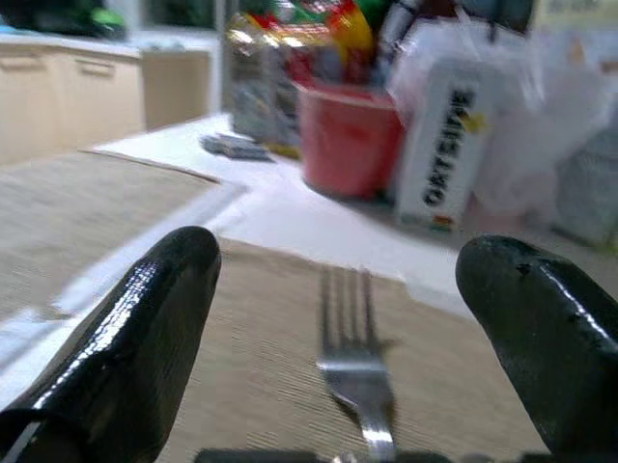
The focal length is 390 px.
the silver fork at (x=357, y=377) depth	15.4cm
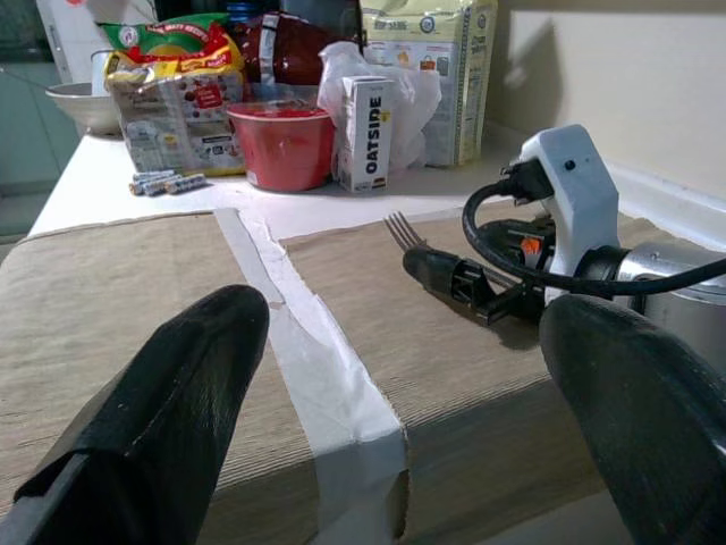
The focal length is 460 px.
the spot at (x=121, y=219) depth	43.2cm
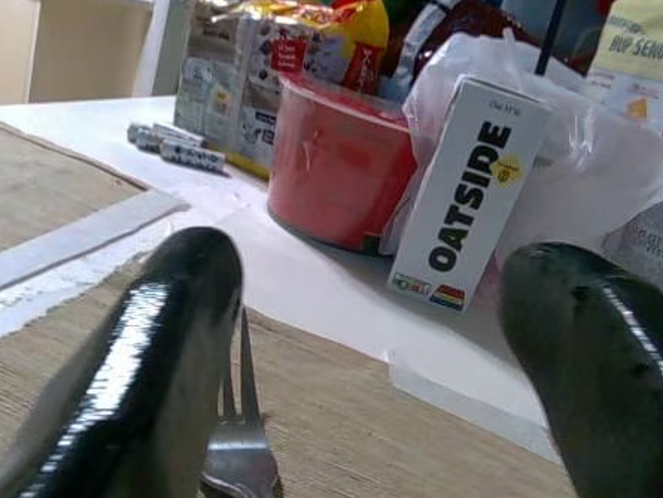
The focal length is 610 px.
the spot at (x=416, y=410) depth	22.5cm
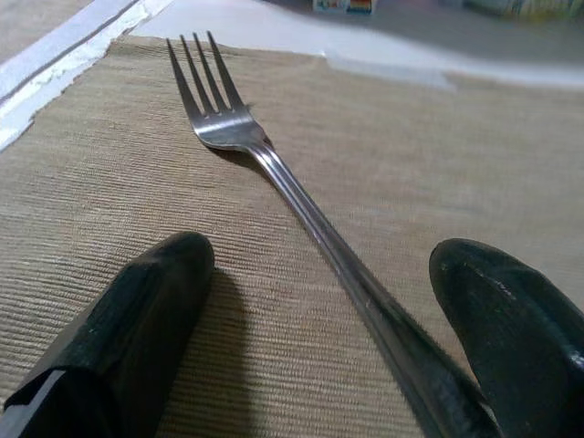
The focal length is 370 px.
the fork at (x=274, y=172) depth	13.9cm
